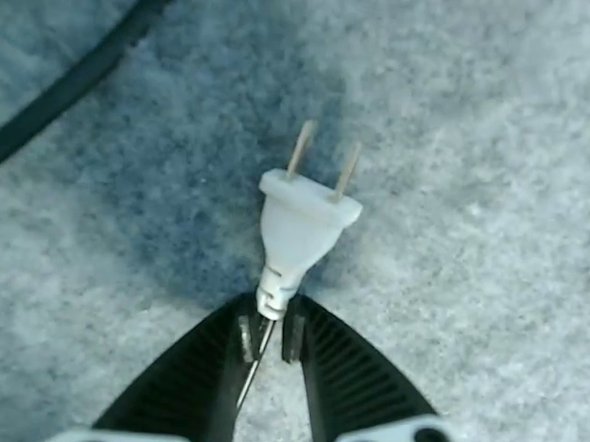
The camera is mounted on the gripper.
3D dist the surface at (547, 66) to the surface at (345, 108) = 5 cm.
3D dist the surface at (504, 168) to the surface at (345, 64) = 5 cm.
3D dist the surface at (172, 340) to the surface at (477, 270) = 9 cm.
depth at the surface at (504, 168) = 11 cm.
the surface at (172, 340) z-depth = 12 cm.
viewer distance to the surface at (270, 249) = 10 cm.
depth to the surface at (345, 108) = 10 cm.
depth at the surface at (477, 270) = 12 cm.
